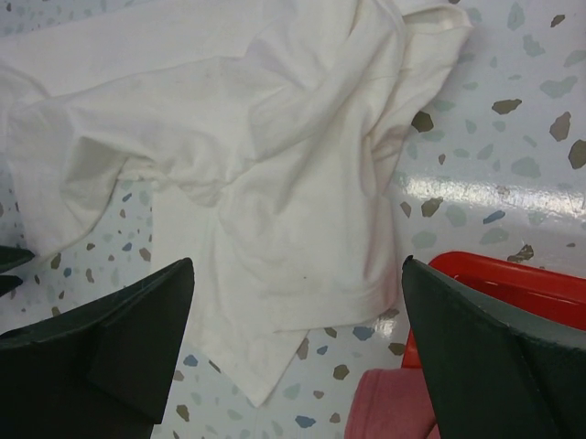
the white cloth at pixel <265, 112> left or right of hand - Left
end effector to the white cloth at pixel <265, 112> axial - 19.1 cm
